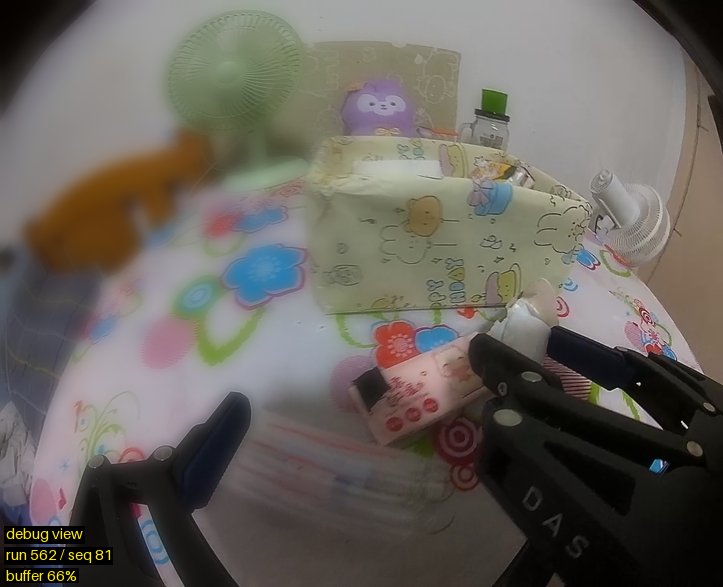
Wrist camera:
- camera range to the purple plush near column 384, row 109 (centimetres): 40.7
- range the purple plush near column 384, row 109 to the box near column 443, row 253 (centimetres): 42.1
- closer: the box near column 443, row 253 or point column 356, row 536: point column 356, row 536
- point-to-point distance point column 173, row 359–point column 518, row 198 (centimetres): 25.4
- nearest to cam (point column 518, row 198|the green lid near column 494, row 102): point column 518, row 198
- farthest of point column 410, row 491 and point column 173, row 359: point column 173, row 359
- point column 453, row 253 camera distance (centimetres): 16.1
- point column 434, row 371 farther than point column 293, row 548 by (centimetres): 6.1
